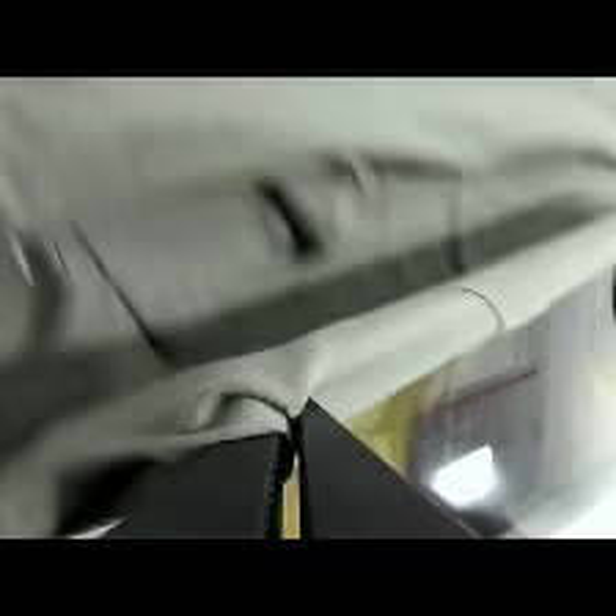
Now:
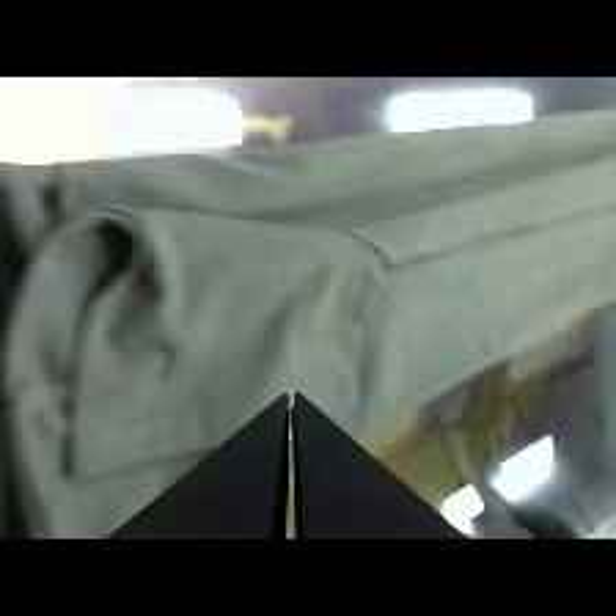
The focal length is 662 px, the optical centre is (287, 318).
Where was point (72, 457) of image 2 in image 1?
out of view
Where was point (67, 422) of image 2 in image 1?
out of view
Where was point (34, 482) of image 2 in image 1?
out of view
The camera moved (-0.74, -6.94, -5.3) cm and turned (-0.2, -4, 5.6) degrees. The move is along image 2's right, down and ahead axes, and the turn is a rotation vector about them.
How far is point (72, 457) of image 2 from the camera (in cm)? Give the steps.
In image 1: out of view, so can't triangulate
Estimated depth ≈ 30.8 cm
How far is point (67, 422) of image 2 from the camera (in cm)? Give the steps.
In image 1: out of view, so can't triangulate
Estimated depth ≈ 30.5 cm
